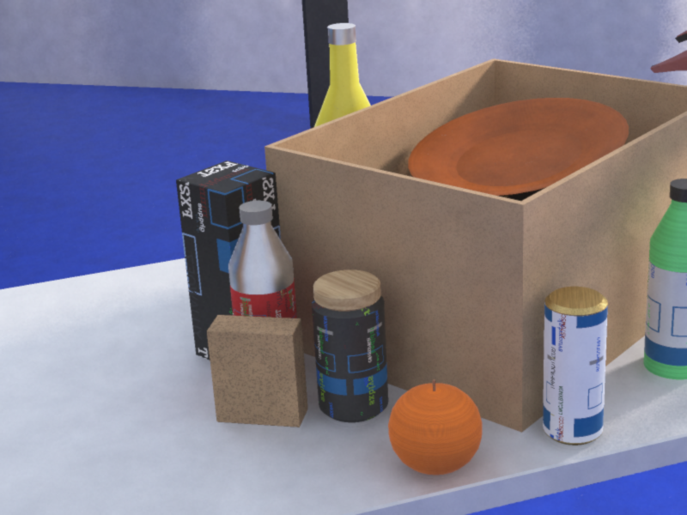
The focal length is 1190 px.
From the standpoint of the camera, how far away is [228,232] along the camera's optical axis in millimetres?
1144

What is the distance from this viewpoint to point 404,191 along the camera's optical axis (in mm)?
1072

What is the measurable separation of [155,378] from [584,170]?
1.557 feet

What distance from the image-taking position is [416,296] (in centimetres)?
110.6

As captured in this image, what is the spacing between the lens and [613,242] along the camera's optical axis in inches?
44.57

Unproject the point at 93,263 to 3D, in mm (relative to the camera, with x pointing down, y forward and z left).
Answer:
(18, 3262, 686)

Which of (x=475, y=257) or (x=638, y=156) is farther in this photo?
(x=638, y=156)

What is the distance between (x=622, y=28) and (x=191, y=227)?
133.36 inches

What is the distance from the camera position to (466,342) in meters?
1.08

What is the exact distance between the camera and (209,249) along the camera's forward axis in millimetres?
1173

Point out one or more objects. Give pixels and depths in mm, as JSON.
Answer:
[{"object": "jar", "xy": [349, 345], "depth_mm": 1068}, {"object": "can", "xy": [574, 365], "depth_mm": 1016}]

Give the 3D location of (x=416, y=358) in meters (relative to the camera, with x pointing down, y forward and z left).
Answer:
(0.096, 1.133, -0.069)

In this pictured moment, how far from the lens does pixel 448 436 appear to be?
38.60 inches

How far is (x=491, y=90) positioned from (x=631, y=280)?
1.200 feet

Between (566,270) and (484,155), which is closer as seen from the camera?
(566,270)

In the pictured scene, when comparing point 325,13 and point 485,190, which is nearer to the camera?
point 485,190

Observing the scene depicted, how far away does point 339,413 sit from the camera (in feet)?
3.61

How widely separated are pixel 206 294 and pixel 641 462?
17.76 inches
